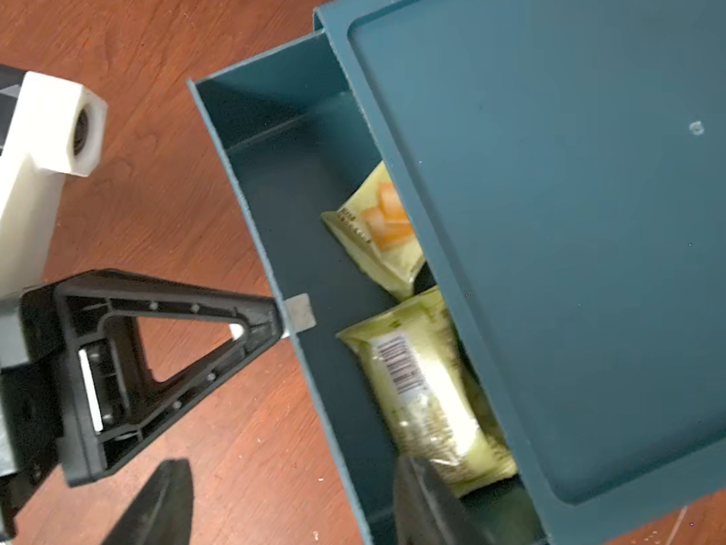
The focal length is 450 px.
**Does pixel [393, 157] lie beyond 7 centimetres of the camera? Yes or no?**
Yes

**For pixel [167, 468] and pixel [655, 211], which is farther from the camera?**
Pixel [655, 211]

**depth check: pixel [3, 260] vs pixel [11, 435], which is farther**
Pixel [3, 260]

**What is the depth value of pixel [55, 421] (cm)?**
15.6 centimetres

**How far does the camera sit from pixel [464, 300] (cm)?**
15.3 centimetres

**Any idea how far pixel [464, 300] is from pixel [55, 421] (cm)?**
15.1 centimetres

